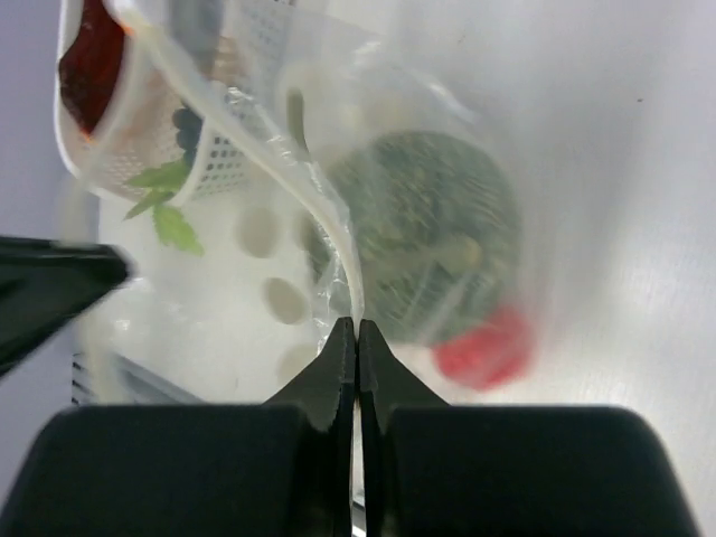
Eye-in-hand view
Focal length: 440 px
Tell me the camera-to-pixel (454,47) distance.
33.1 centimetres
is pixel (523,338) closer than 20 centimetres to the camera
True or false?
false
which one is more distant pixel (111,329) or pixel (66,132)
pixel (111,329)
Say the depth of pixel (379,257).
38.8 centimetres
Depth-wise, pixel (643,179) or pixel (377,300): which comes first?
pixel (643,179)
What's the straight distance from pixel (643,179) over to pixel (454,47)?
16.6 centimetres
